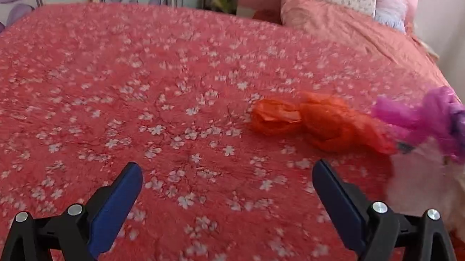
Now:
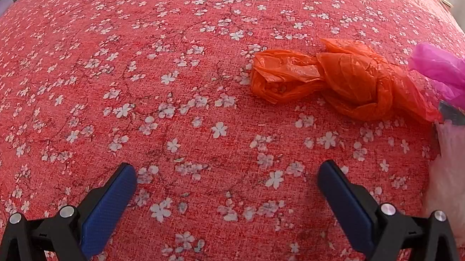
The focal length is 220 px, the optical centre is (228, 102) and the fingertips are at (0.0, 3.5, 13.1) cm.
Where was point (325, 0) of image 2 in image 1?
[312, 60]
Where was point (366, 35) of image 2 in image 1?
[341, 90]
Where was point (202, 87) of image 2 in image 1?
[217, 121]
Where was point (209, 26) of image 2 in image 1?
[222, 75]
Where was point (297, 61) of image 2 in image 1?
[286, 108]
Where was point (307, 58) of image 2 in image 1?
[293, 106]
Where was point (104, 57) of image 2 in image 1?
[137, 86]
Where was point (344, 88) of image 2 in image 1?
[317, 129]
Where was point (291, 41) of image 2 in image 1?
[282, 93]
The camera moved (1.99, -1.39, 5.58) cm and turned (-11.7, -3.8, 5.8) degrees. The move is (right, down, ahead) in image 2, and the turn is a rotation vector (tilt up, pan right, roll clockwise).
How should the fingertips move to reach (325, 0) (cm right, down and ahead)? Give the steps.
In image 1: (312, 60)
Lens distortion: too large to triangulate
Depth by eye ≈ 22.7 cm
Right of the camera ≈ 11.8 cm
Down from the camera ≈ -12.5 cm
Offset = (right, down, depth) − fingertips = (11.8, -12.5, 22.7) − (0.0, 3.5, 13.1) = (11.8, -16.0, 9.6) cm
Would the fingertips close on that exact spot? no
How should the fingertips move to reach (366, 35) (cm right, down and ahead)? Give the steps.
In image 1: (341, 90)
Lens distortion: too large to triangulate
Depth by eye ≈ 18.8 cm
Right of the camera ≈ 14.3 cm
Down from the camera ≈ -7.0 cm
Offset = (right, down, depth) − fingertips = (14.3, -7.0, 18.8) − (0.0, 3.5, 13.1) = (14.3, -10.5, 5.7) cm
Would the fingertips close on that exact spot? no
